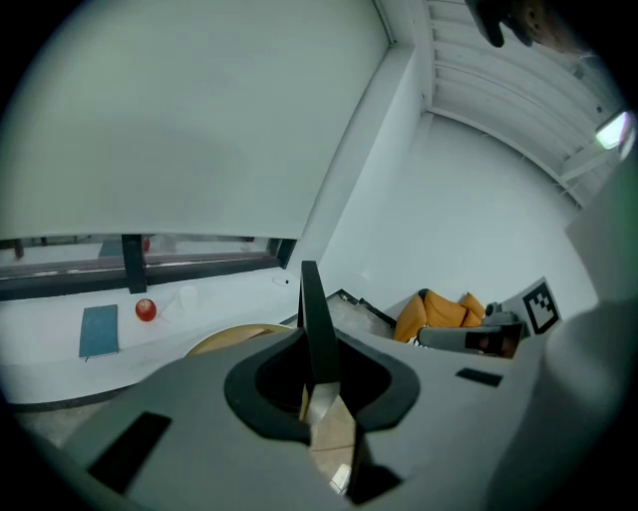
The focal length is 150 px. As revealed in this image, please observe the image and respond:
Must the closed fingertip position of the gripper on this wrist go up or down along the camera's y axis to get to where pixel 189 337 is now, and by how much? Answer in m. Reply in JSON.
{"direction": "down", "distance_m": 0.237}

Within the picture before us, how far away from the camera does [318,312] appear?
10.3 centimetres

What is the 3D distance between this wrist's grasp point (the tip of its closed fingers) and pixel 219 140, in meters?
0.608

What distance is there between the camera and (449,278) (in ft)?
4.538

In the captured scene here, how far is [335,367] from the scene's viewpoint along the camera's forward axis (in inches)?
2.78

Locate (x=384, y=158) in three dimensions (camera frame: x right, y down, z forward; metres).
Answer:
(0.484, -0.734, 0.958)

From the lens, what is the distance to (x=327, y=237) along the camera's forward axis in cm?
95.0

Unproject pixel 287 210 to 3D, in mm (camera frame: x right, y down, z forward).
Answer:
(-171, -252, 787)

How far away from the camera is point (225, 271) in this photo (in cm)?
77.1

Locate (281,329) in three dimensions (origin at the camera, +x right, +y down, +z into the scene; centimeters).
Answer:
(-15.2, 29.6, 56.5)

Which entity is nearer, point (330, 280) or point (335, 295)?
point (330, 280)

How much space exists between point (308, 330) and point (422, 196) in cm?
193.7

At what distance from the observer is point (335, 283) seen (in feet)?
5.093

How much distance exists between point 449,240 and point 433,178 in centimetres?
72.2

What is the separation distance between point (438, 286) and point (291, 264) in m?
1.625

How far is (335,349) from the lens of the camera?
81 millimetres

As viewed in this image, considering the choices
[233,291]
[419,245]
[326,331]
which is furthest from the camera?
[419,245]

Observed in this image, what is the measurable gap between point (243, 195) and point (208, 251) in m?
0.495

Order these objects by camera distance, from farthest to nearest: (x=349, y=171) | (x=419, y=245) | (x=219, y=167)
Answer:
1. (x=419, y=245)
2. (x=349, y=171)
3. (x=219, y=167)

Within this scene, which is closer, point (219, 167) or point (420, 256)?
point (219, 167)

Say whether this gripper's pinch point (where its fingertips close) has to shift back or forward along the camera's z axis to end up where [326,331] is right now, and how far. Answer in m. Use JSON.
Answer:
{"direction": "back", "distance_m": 0.018}

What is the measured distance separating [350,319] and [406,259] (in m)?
0.932

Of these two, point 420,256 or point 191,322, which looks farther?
point 420,256

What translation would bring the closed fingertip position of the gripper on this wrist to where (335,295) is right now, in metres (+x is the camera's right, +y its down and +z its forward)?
(0.198, 0.449, 1.770)

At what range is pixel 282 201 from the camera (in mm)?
732

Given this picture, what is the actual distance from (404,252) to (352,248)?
712 millimetres

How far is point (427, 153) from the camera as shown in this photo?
1.343 m
